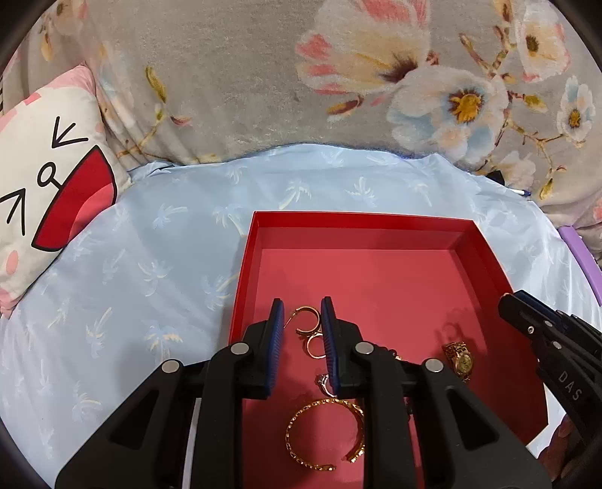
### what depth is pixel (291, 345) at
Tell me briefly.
Around 17.1 centimeters.

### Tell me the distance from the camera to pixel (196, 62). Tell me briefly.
Roughly 22.2 centimeters from the viewpoint.

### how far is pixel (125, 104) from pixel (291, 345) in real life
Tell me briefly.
Just about 44.7 centimeters.

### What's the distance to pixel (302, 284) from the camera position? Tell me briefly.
That's 21.0 centimeters.

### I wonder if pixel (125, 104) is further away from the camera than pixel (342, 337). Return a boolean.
True

